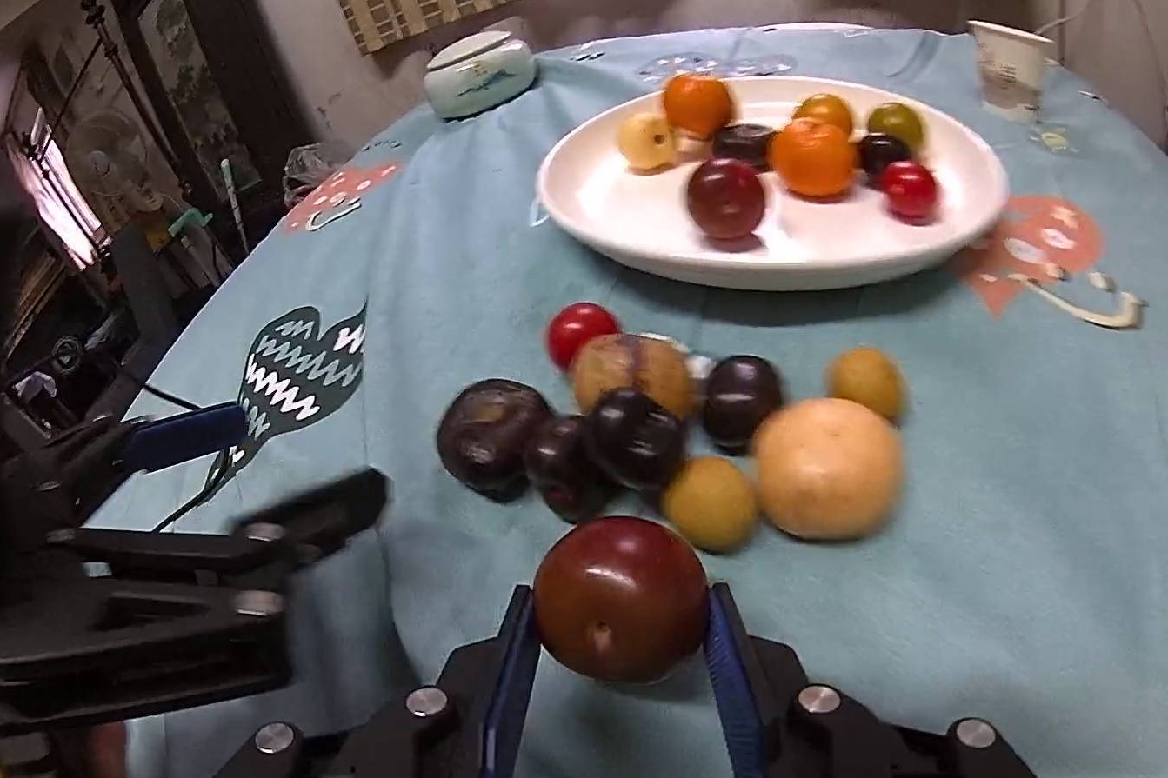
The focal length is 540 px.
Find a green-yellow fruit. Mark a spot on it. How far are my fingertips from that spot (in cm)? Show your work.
Where the fingertips would meet: at (630, 612), depth: about 12.9 cm
Green-yellow fruit: at (711, 502), depth: about 14.7 cm
Forward = object depth - fingertip depth = 14.7 - 12.9 = 1.8 cm
Right of the fingertips: about 2.3 cm
Down from the fingertips: about -2.6 cm
Total distance = sqrt(forward^2 + right^2 + down^2) = sqrt(1.8^2 + 2.3^2 + (-2.6)^2) = 3.9 cm
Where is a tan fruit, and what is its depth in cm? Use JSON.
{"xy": [828, 459], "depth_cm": 13.8}
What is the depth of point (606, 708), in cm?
13.8
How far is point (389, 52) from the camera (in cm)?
102.2
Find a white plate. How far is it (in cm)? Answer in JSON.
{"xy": [620, 212], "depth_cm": 27.0}
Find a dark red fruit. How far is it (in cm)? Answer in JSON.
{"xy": [726, 200], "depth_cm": 21.0}
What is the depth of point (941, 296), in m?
0.19
